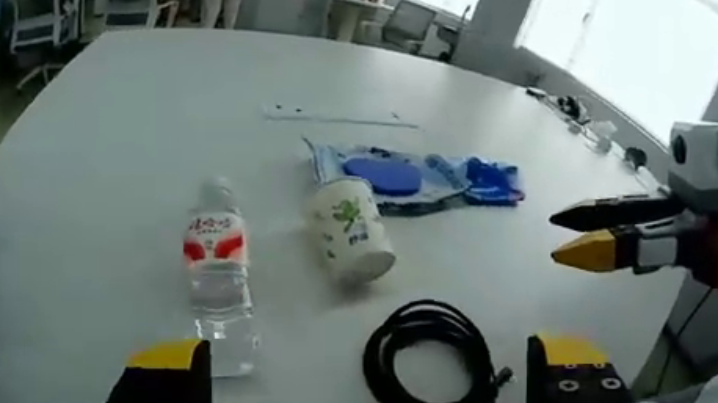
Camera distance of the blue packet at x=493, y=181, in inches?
20.1in
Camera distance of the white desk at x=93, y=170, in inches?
11.2in
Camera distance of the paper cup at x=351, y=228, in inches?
10.6in
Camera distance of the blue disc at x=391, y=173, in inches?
17.0in
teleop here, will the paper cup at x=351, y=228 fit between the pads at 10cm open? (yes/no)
yes
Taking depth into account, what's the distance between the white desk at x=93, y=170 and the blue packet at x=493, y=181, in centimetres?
56.8cm
